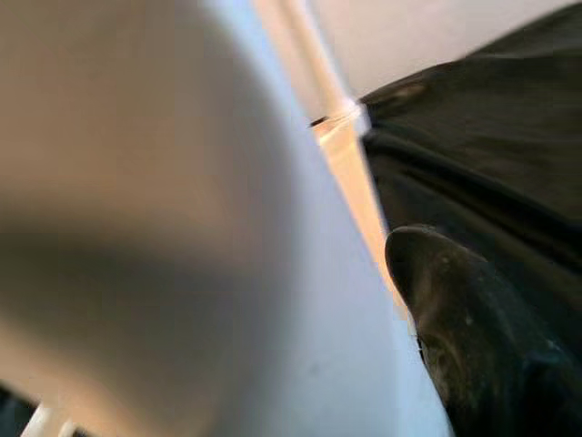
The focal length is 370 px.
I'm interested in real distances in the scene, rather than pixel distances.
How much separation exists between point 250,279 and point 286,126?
2.6cm

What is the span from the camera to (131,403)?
0.061m

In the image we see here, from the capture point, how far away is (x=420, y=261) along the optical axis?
3.14 inches

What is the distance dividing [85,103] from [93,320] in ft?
0.110

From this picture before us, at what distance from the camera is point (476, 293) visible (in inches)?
2.44

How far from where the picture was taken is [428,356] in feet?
0.229

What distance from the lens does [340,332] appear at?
6.0cm

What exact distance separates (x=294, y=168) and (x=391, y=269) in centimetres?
4.6

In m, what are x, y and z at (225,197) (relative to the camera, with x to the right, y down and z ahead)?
(-0.010, -0.002, 0.057)

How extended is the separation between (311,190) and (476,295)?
0.033m

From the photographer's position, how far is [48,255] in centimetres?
5.6

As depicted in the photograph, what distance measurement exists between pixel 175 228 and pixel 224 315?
0.016 m

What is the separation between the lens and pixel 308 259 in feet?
0.199

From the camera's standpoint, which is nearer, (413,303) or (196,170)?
(196,170)

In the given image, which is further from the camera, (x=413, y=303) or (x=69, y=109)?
(x=413, y=303)

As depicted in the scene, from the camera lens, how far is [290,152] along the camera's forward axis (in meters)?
0.061

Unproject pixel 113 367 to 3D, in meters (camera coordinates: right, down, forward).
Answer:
(-0.029, 0.026, 0.060)

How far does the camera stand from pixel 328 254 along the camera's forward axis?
6.2cm

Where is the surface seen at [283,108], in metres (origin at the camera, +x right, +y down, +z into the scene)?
(-0.001, -0.017, 0.061)
